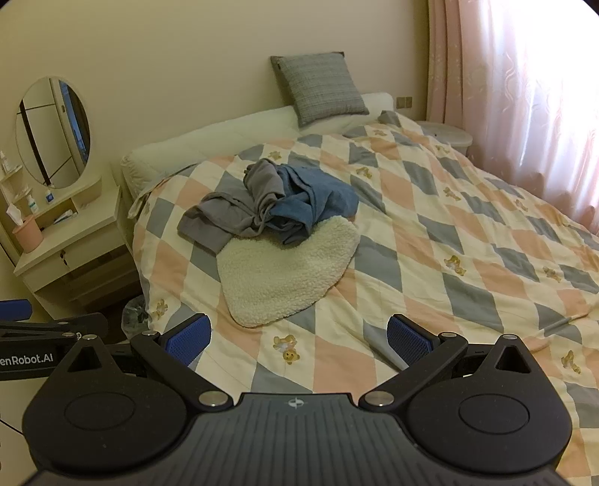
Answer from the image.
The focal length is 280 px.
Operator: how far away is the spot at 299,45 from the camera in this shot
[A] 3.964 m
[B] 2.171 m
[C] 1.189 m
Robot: C
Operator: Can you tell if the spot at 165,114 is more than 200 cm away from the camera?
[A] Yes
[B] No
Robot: B
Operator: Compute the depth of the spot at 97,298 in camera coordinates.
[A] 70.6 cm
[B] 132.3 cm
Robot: B
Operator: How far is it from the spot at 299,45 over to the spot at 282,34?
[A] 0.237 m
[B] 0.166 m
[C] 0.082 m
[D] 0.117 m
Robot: D
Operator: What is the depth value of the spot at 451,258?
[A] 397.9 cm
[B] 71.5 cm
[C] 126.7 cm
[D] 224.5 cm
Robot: B
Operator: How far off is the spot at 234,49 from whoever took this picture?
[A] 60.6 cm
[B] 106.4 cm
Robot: B
